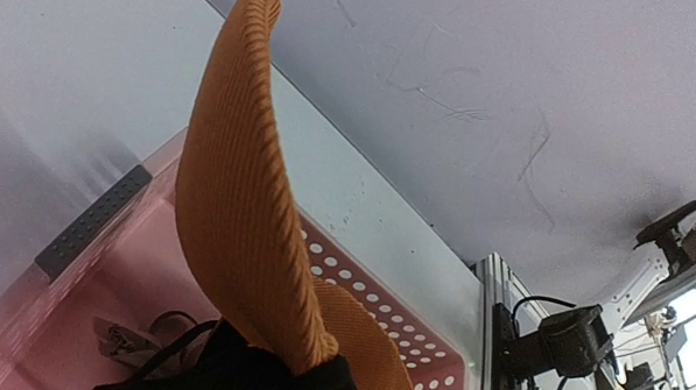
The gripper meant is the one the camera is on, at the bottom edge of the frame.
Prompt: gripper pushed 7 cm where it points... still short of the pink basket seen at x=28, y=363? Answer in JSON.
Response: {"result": false}

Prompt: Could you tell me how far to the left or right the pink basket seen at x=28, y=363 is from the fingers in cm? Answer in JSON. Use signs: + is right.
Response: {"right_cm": -15.6}

